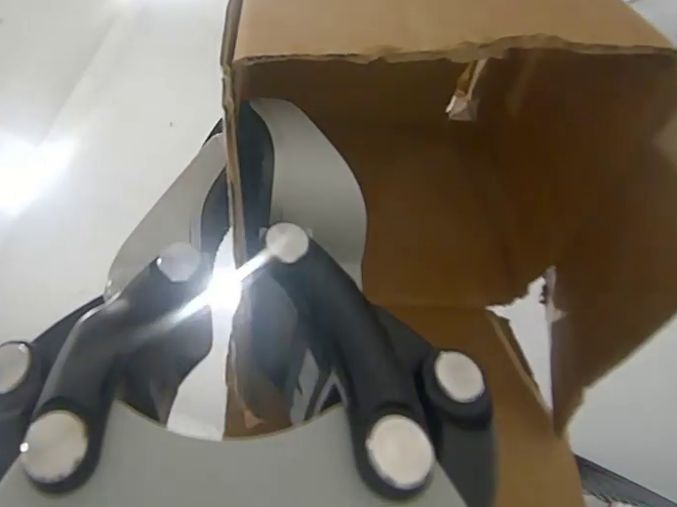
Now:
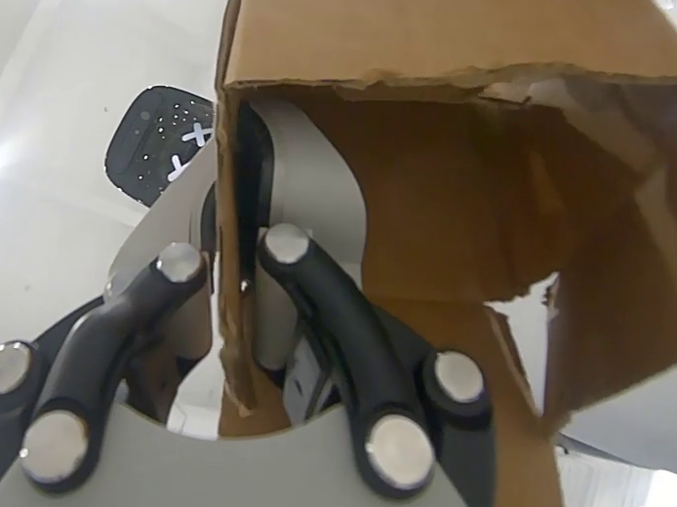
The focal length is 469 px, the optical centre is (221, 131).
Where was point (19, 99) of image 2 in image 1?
[91, 109]
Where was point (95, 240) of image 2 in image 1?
hidden
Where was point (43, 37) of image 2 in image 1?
[118, 51]
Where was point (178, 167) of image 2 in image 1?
hidden
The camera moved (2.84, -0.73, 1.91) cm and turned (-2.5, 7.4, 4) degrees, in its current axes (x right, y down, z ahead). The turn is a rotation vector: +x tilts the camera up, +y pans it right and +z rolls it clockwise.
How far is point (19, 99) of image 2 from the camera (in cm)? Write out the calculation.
In image 1: (91, 109)
Lens distortion: small
Without the rotation = (91, 109) rotated by (2.5, -7.4, -4) degrees = (21, 99)
Disparity in x = 21 - 19 = 2 px, too small to triangulate
Estimated depth ~ 374.5 cm
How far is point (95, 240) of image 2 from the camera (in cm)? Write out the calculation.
In image 1: hidden, so can't triangulate
Estimated depth ~ 412.5 cm
